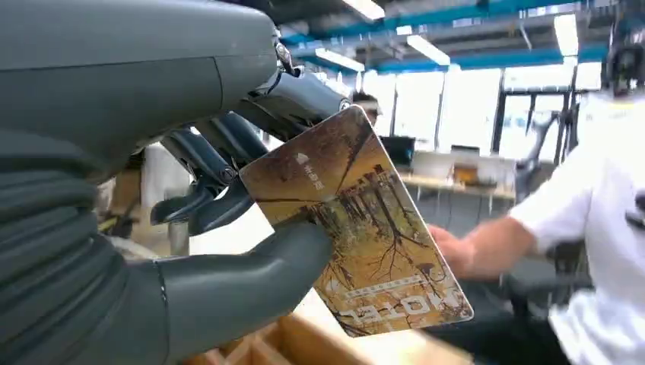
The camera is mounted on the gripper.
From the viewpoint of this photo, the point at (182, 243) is 638 millimeters away.
